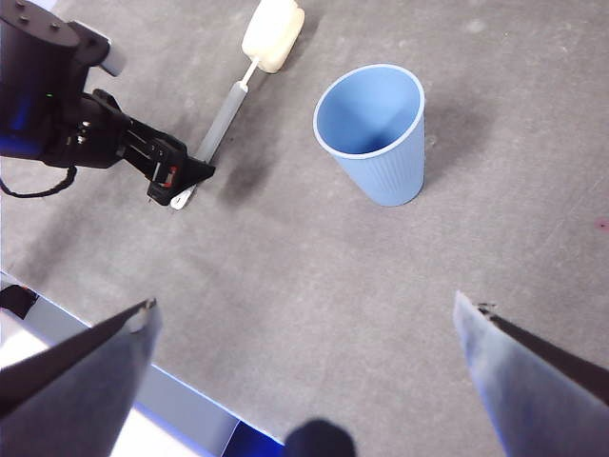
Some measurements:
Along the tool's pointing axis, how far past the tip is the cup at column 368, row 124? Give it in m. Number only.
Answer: 0.269
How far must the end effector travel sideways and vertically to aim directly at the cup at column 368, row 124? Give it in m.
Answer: right 0.051, up 0.020
